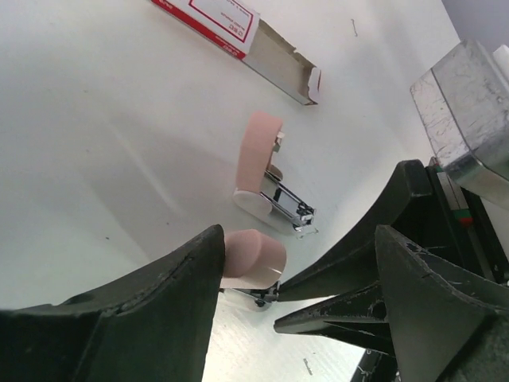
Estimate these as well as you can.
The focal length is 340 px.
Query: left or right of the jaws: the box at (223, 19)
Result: left
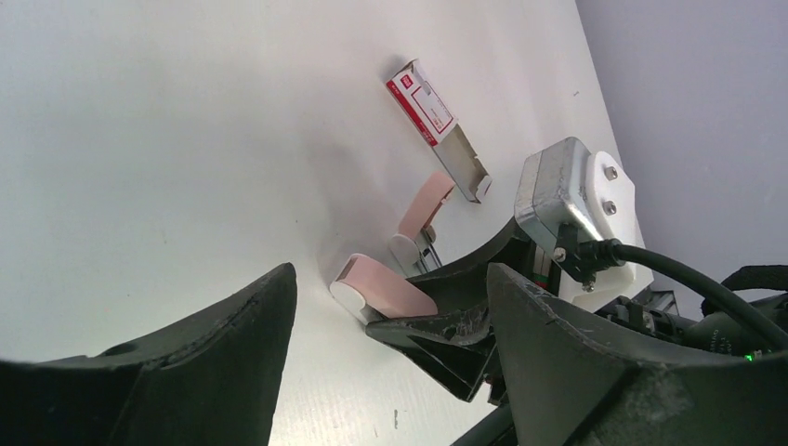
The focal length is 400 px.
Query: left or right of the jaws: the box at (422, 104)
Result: right
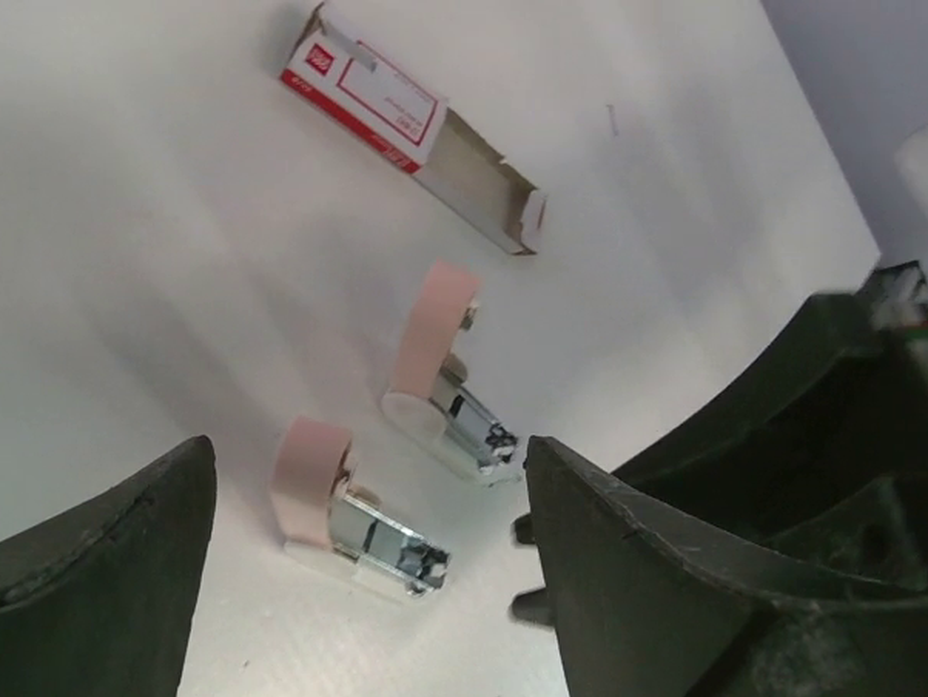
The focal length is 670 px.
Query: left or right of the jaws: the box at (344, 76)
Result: left
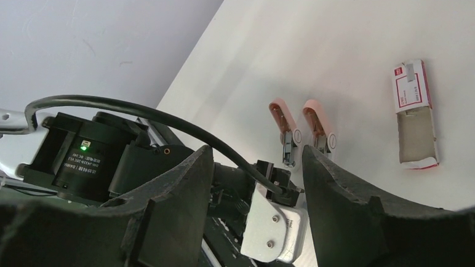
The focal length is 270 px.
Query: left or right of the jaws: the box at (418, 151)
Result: right
